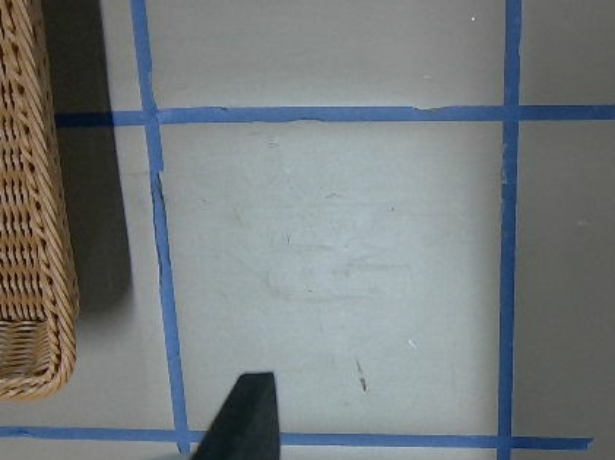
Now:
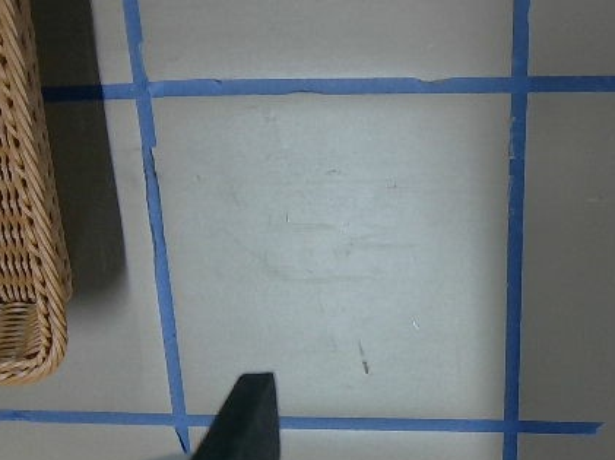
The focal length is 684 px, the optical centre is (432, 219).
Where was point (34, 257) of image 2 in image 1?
[45, 277]
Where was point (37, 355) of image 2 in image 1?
[46, 372]
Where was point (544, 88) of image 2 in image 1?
[534, 116]
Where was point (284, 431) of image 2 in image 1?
[283, 445]
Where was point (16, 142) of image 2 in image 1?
[31, 166]
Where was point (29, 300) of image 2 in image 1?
[38, 318]
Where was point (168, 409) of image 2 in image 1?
[171, 425]
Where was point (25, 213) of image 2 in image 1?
[37, 235]
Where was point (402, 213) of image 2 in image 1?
[399, 235]
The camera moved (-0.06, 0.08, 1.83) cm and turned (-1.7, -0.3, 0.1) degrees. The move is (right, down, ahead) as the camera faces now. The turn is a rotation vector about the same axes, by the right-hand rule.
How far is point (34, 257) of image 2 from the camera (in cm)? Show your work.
Same point in image 1: (45, 277)
Lens distortion: small
With the camera's turn undone = (45, 277) rotated by (1.7, 0.3, -0.1) degrees = (51, 257)
Disparity in x = 51 - 34 = 17 px
Pixels from centre = 51 - 432 = -381 px
Depth = (focal length × move right - pixels from centre × move ahead) / disparity = (684 × (-0.06) - (-381) × 1.83) / 17 = (-41.04 - (-697.23)) / 17 = 656.19 / 17 = 38.6 cm
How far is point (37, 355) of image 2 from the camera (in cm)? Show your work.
Same point in image 1: (46, 372)
Lens distortion: small
With the camera's turn undone = (46, 372) rotated by (1.7, 0.3, -0.1) degrees = (53, 351)
Disparity in x = 53 - 37 = 16 px
Pixels from centre = 53 - 432 = -379 px
Depth = (focal length × move right - pixels from centre × move ahead) / disparity = (684 × (-0.06) - (-379) × 1.83) / 16 = (-41.04 - (-693.57)) / 16 = 652.53 / 16 = 40.8 cm
